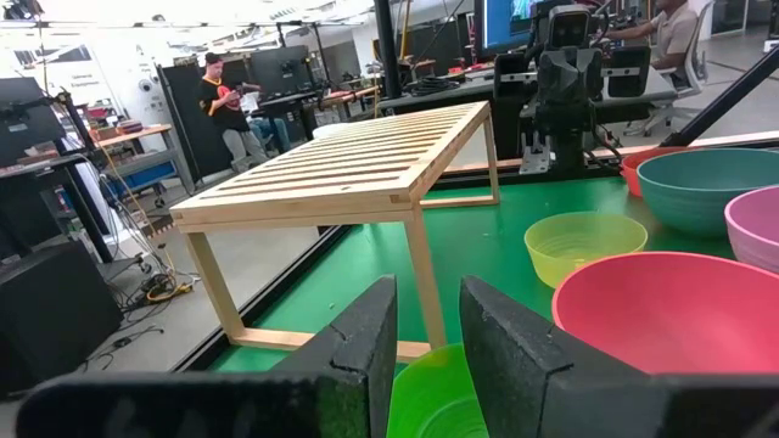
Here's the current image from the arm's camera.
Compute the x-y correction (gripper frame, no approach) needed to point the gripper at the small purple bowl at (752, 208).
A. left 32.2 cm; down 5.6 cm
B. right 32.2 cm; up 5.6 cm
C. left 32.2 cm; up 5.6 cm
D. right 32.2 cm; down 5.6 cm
D. right 32.2 cm; down 5.6 cm

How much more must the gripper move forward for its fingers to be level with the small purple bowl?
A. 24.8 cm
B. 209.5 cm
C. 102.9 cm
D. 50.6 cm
A. 24.8 cm

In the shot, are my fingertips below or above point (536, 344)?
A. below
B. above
B. above

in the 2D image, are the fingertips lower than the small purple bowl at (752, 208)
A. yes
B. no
A. yes

